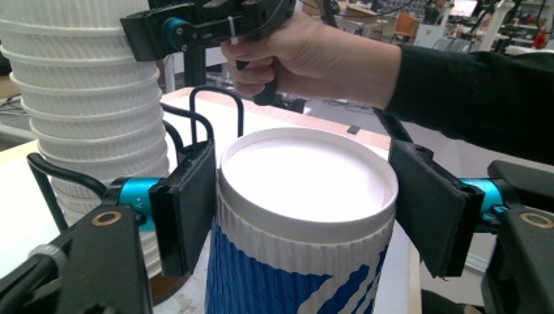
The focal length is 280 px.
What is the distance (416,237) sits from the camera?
0.279 feet

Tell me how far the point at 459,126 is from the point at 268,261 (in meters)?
0.255

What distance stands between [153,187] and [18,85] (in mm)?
140

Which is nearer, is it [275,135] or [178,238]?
[178,238]

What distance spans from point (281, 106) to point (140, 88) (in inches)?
76.57

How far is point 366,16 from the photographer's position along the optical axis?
2.266m

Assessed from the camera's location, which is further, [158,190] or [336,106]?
[336,106]

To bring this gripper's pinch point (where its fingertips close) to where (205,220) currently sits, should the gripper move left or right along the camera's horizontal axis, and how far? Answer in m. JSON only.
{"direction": "left", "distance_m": 0.032}

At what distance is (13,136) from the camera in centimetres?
152.6

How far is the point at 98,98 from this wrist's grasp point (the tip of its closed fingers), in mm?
123

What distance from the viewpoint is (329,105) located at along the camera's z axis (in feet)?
8.799

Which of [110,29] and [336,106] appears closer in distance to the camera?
[110,29]

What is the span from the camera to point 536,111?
236 millimetres

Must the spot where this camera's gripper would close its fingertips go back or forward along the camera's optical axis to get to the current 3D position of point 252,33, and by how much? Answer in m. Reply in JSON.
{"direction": "forward", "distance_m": 0.052}

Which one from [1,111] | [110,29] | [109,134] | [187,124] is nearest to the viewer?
[110,29]

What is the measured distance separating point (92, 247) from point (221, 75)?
311.1 centimetres

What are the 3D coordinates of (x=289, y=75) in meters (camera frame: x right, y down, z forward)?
(0.011, -0.073, 0.255)

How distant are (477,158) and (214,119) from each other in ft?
7.122

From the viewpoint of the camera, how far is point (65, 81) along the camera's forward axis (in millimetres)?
147

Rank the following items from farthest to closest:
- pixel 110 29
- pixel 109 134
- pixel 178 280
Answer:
pixel 178 280 > pixel 109 134 > pixel 110 29

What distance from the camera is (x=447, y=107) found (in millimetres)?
251

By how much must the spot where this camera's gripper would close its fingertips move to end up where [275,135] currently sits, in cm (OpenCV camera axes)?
(-1.0, -1.6, 0.3)

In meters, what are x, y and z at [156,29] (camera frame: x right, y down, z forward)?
(-0.064, -0.068, 0.150)

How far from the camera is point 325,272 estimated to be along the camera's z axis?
7.6 centimetres

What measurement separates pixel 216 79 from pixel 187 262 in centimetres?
295.1

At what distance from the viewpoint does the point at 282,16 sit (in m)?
0.195

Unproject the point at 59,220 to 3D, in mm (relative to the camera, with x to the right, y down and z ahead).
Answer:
(-165, 48, 212)
